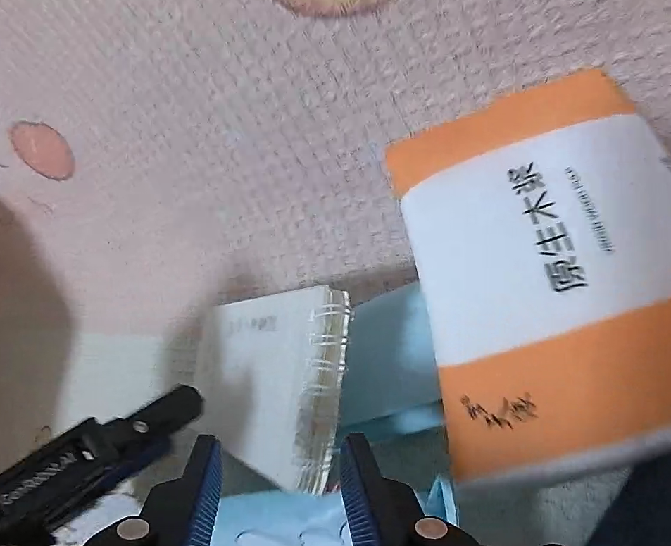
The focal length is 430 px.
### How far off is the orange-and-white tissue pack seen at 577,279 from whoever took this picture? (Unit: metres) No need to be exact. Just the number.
0.10

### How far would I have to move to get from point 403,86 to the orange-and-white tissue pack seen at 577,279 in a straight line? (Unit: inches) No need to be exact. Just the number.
4

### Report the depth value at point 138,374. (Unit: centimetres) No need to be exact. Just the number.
33

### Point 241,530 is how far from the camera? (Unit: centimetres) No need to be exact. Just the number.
16

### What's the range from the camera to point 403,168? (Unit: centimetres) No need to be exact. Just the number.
15

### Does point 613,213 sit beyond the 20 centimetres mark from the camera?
No

